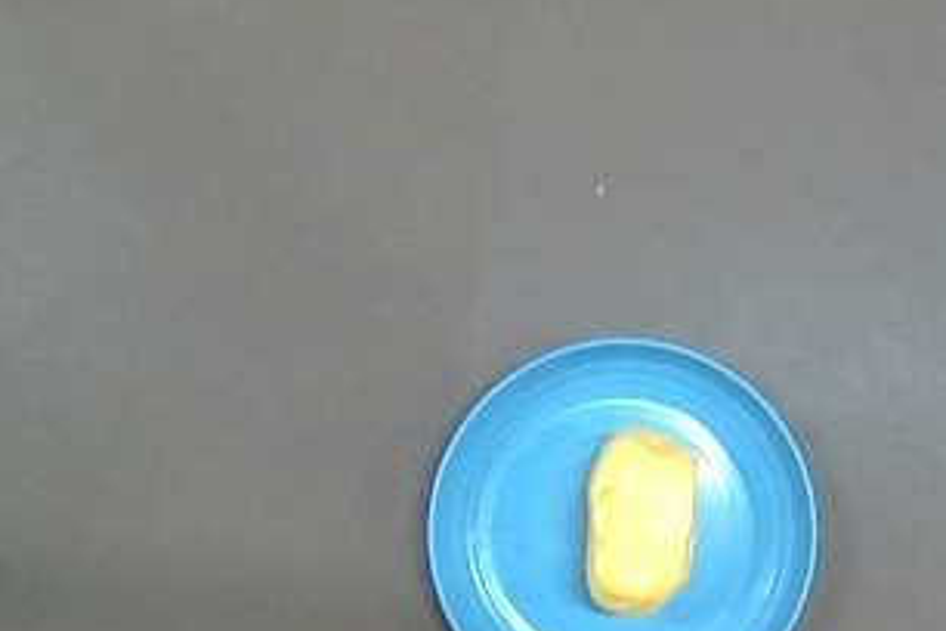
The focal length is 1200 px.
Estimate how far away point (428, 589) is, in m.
0.627
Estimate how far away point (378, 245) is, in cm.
62.4
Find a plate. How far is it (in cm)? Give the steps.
Pixel: (505, 515)
Edge pixels: (428, 532), (814, 532)
Apparent size = 814 - 428 = 386 px
Real size ≈ 19.7 cm
Distance = focal length · real size / apparent size = 1200 · 19.7 / 386 = 61.2 cm
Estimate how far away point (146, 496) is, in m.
0.625
